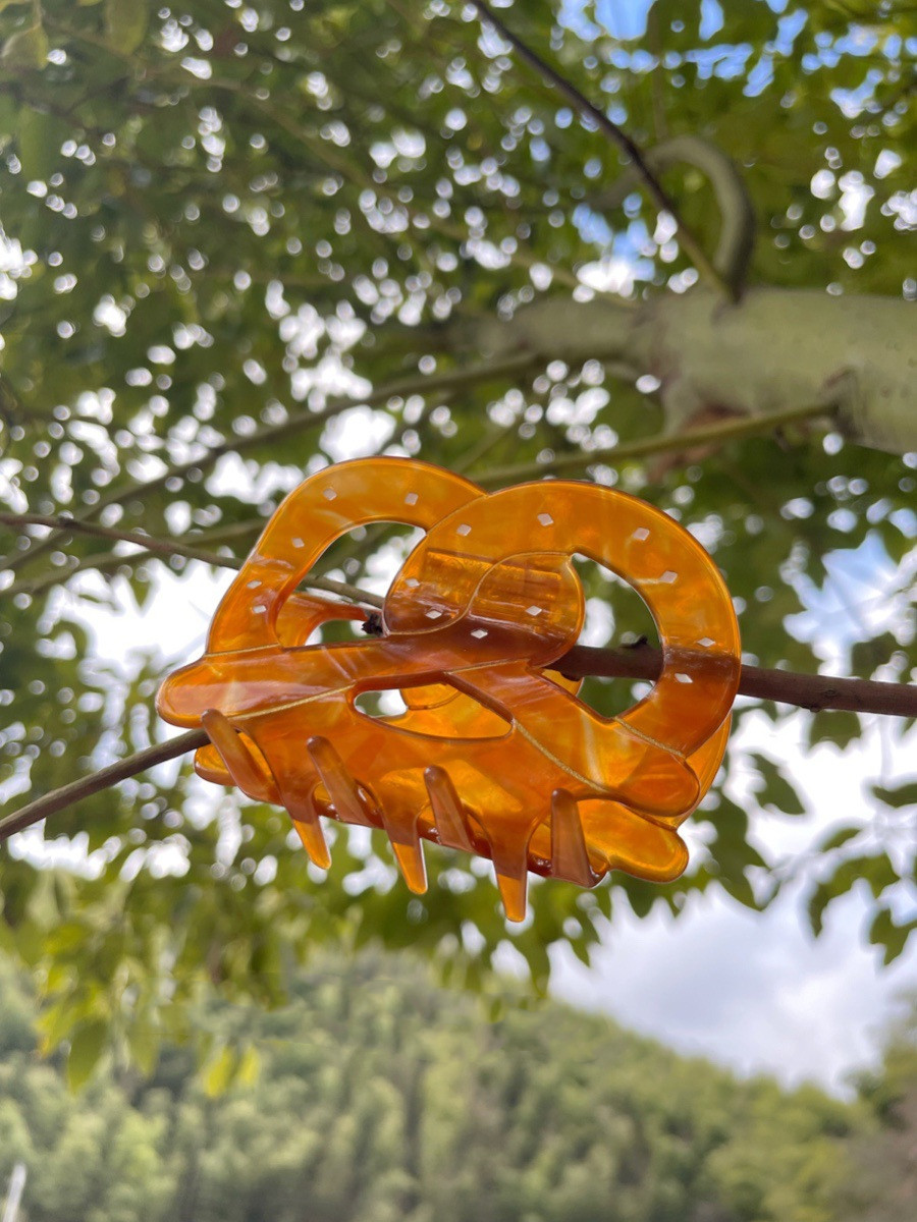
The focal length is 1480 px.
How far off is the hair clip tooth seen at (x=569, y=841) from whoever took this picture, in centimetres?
Approximately 27.5 centimetres
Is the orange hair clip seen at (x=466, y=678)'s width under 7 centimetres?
No
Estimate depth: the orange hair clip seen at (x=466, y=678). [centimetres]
Approximately 28.7 centimetres
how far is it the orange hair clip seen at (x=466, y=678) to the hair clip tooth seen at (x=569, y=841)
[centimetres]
Approximately 3.7 centimetres
